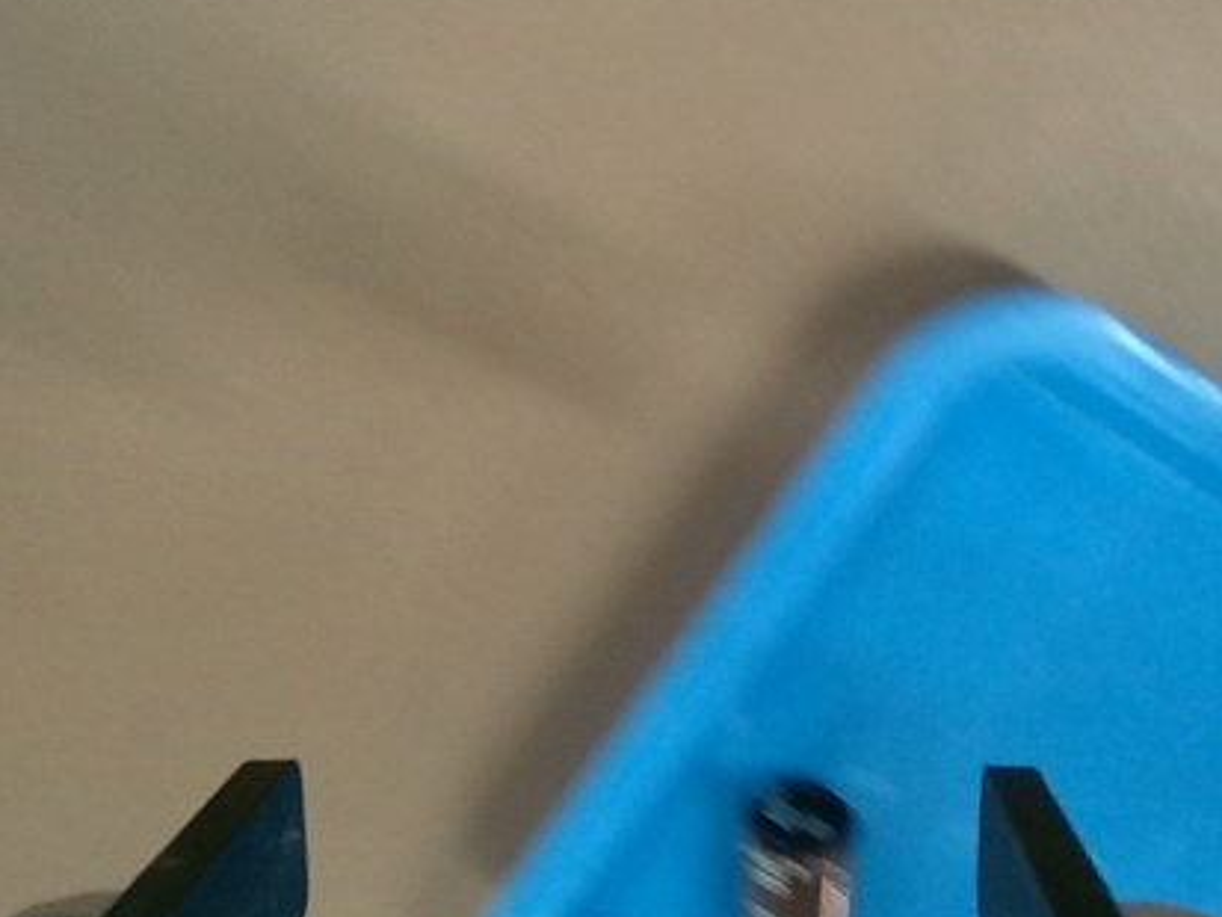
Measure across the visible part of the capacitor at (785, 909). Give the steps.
Real span ≈ 2.7 cm
Edge pixels: (745, 908), (851, 911)
Span in the image = √((851 − 745)² + (911 − 908)²) = 106 px
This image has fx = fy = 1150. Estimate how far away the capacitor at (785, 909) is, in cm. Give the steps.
Depth = focal length × real span / span in the image = 1150 × 2.7 / 106 = 29.3 cm
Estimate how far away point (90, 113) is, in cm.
25.4
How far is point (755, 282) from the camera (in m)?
0.265
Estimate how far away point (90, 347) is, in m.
0.272
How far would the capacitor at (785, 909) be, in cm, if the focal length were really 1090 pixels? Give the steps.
Depth = focal length × real span / span in the image = 1090 × 2.7 / 106 = 27.8 cm
